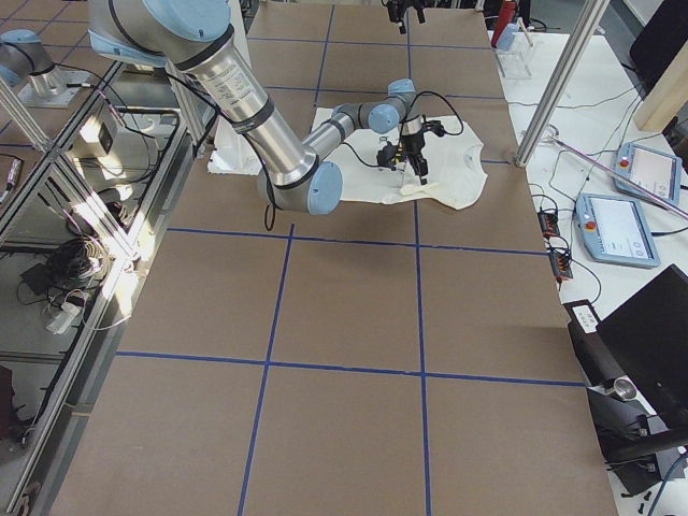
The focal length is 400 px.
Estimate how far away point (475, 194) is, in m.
1.357
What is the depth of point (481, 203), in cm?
133.7
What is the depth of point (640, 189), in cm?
145.7
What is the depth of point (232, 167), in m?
1.411
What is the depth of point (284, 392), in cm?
97.9
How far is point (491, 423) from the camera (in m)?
0.937
